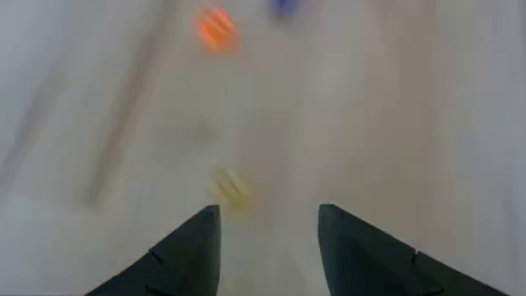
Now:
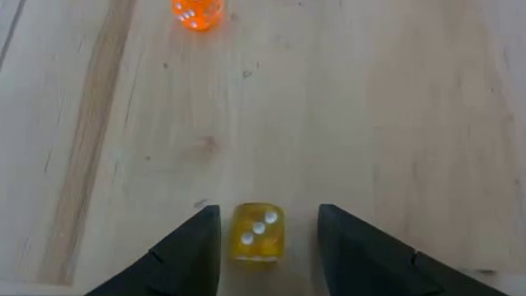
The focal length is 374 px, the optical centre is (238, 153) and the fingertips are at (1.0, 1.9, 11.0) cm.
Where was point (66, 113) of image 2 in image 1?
[107, 99]
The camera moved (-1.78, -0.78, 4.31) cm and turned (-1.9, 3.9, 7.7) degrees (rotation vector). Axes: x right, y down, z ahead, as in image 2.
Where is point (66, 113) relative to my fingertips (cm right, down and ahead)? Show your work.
Match in image 1: (107, 99)
Lens distortion: small
With the camera's turn undone = (107, 99) rotated by (1.9, -3.9, -7.7) degrees = (70, 105)
Disparity in y = 105 - 113 = -8 px, too small to triangulate
Depth ~ 12.6 cm
Right of the camera = (x - centre x) * depth / focal length = (66 - 238) * 12.6 / 374 = -5.8 cm
Down from the camera = (y - centre y) * depth / focal length = (113 - 153) * 12.6 / 374 = -1.3 cm
Offset = (right, down, depth) - fingertips = (-5.8, -1.3, 12.6) - (1.0, 1.9, 11.0) = (-6.8, -3.2, 1.6) cm
Between the fingers? no
